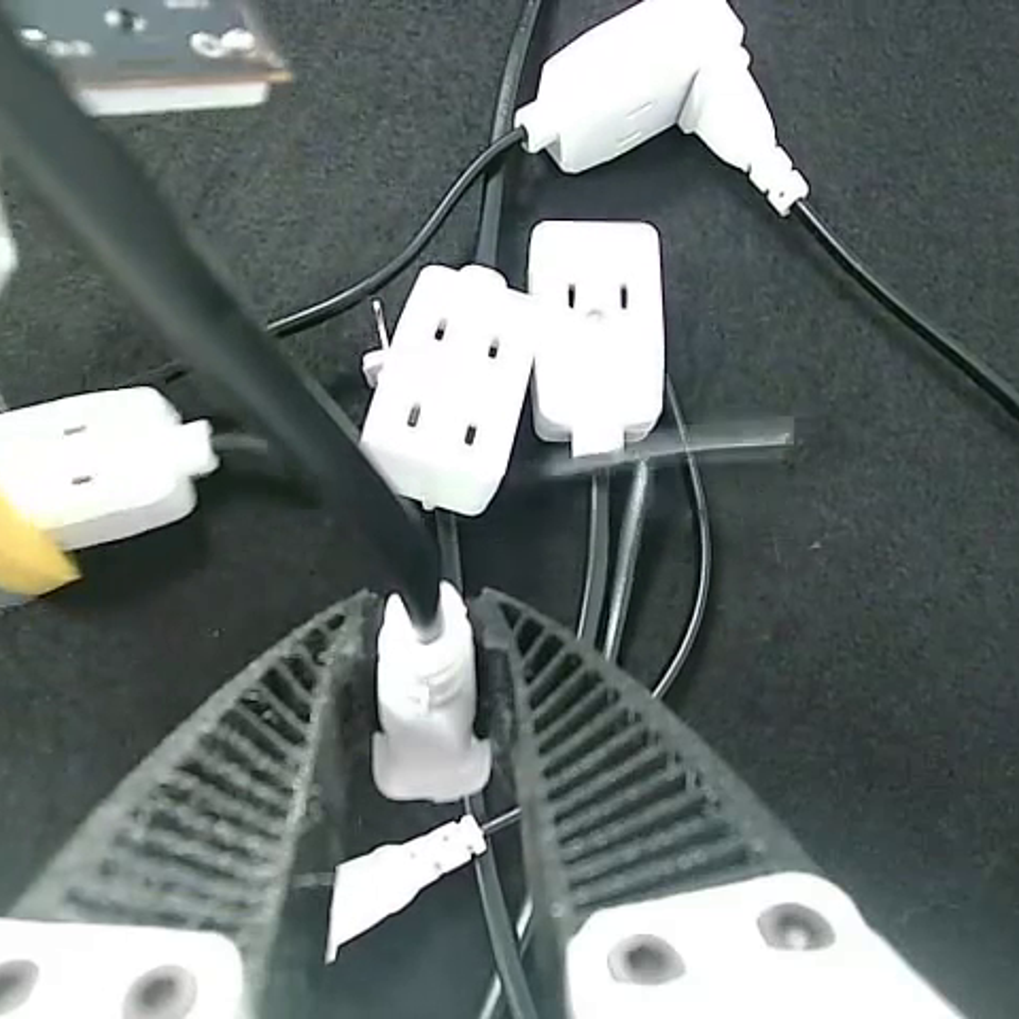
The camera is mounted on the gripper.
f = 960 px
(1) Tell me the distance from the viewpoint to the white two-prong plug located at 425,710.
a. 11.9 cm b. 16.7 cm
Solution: a
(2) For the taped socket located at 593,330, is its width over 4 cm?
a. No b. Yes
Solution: a
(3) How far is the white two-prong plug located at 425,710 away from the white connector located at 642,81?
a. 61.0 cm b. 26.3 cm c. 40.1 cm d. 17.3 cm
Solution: d
